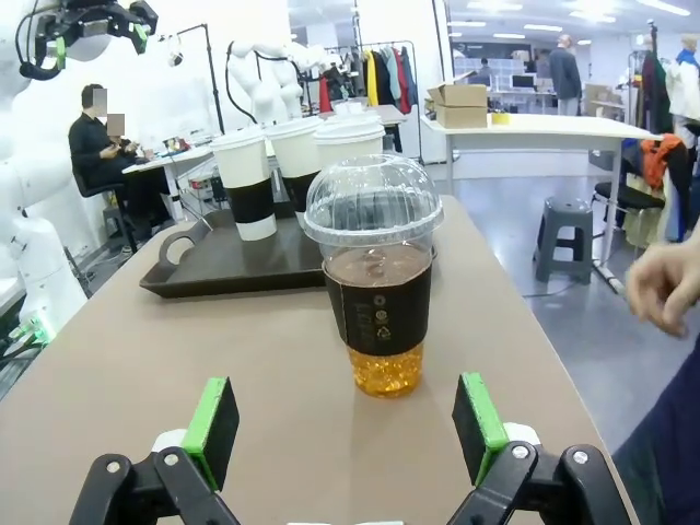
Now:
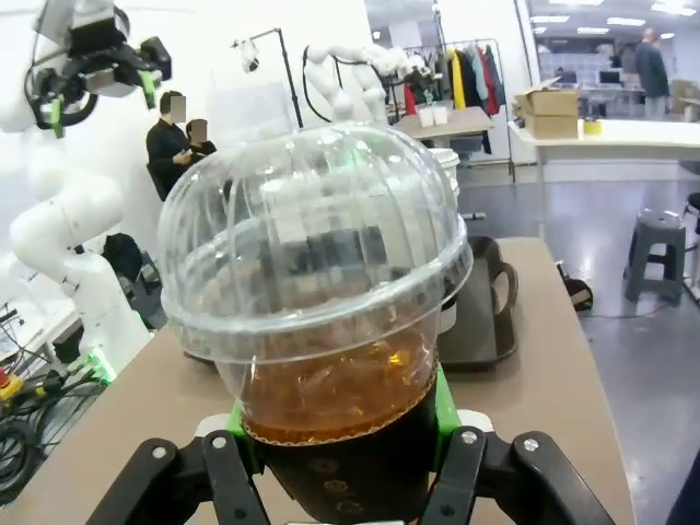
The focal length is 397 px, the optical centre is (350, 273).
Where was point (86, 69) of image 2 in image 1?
[85, 18]
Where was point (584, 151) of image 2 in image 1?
[493, 140]
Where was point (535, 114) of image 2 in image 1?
[446, 105]
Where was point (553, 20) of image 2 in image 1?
[470, 25]
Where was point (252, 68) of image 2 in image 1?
[176, 62]
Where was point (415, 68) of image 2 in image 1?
[333, 64]
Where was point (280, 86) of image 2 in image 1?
[202, 81]
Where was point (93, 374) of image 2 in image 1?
[35, 340]
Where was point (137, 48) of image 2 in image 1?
[126, 8]
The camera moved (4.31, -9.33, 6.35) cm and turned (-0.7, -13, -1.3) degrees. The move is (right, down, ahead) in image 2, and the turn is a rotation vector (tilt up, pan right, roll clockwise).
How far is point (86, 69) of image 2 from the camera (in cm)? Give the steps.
In image 1: (85, 18)
Lens distortion: too large to triangulate
Estimated depth ≈ 28.7 cm
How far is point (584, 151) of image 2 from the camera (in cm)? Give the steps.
In image 1: (493, 140)
Lens distortion: too large to triangulate
Estimated depth ≈ 126.9 cm
